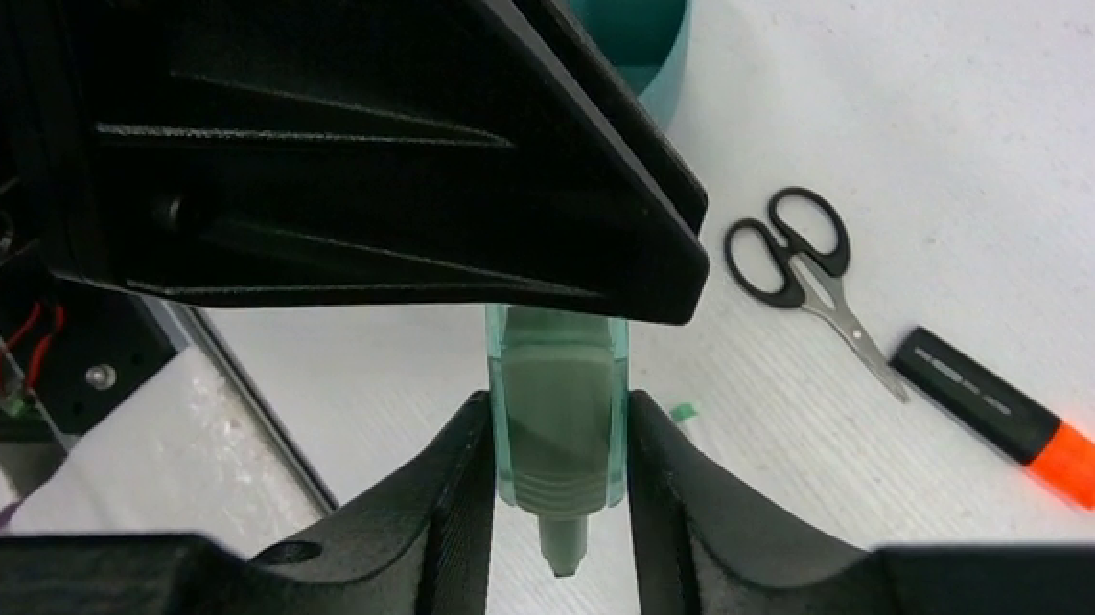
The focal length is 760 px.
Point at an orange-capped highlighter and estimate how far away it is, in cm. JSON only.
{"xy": [1059, 455], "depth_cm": 32.7}
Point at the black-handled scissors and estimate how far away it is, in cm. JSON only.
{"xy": [819, 296], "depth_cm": 36.7}
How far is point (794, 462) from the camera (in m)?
0.355
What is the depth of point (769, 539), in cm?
7.8
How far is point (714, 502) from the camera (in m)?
0.090
